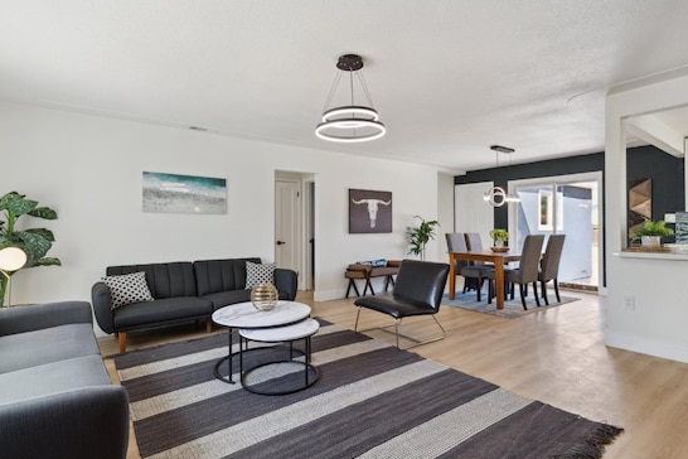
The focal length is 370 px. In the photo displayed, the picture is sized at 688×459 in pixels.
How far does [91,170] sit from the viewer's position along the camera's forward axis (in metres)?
4.06

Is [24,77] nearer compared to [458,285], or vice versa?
[24,77]

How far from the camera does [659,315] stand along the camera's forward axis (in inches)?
135

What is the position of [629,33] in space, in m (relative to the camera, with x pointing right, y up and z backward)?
(1.85, 1.27, -2.40)

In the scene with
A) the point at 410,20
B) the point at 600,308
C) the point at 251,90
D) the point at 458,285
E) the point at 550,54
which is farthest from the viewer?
the point at 458,285

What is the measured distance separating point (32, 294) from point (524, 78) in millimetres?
5116

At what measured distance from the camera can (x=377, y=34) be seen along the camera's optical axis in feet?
7.79

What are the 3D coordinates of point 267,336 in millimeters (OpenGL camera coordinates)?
(-556, -771, -2743)

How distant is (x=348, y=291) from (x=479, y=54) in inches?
170

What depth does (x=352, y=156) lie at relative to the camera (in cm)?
638

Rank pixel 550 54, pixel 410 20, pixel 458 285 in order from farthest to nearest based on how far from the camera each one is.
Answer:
pixel 458 285 → pixel 550 54 → pixel 410 20

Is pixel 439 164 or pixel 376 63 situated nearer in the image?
pixel 376 63

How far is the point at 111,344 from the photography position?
380 cm

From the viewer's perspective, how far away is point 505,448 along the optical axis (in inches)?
80.9

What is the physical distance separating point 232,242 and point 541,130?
4363 mm

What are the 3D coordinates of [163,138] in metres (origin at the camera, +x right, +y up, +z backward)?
(-2.21, 1.12, -4.51)

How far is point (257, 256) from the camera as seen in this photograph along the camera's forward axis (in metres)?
5.30

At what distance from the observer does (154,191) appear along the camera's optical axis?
4.44m

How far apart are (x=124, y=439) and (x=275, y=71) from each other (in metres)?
2.58

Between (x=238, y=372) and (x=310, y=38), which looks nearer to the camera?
(x=310, y=38)

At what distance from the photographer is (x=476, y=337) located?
400 cm

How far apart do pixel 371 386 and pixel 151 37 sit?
2843 millimetres

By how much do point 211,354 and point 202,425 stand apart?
1214mm
